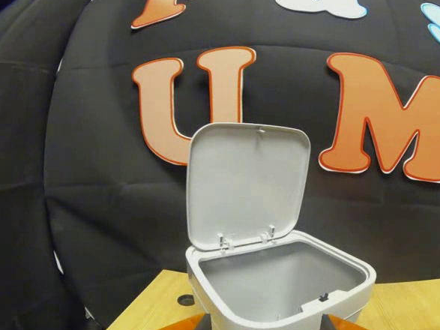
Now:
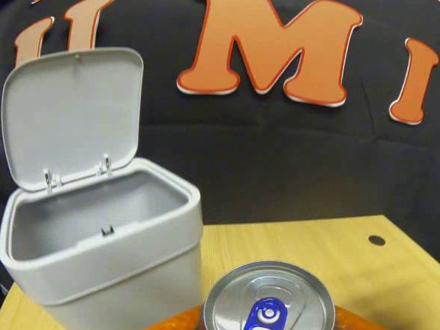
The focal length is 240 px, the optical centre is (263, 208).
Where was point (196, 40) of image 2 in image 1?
[334, 119]
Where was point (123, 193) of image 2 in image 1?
[275, 258]
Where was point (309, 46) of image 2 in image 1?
[423, 128]
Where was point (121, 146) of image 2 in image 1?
[284, 218]
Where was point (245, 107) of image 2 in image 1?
[371, 185]
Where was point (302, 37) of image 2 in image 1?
[417, 119]
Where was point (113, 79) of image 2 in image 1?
[286, 157]
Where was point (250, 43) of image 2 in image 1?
[379, 126]
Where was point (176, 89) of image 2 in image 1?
[318, 166]
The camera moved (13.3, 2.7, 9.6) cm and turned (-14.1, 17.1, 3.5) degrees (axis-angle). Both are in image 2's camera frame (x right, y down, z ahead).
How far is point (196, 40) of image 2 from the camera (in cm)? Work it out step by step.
Same point in image 1: (334, 119)
Lens distortion: too large to triangulate
Estimated depth ≈ 34.2 cm
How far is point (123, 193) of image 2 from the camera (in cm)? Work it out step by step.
Same point in image 1: (275, 258)
Lens distortion: too large to triangulate
Estimated depth ≈ 35.3 cm
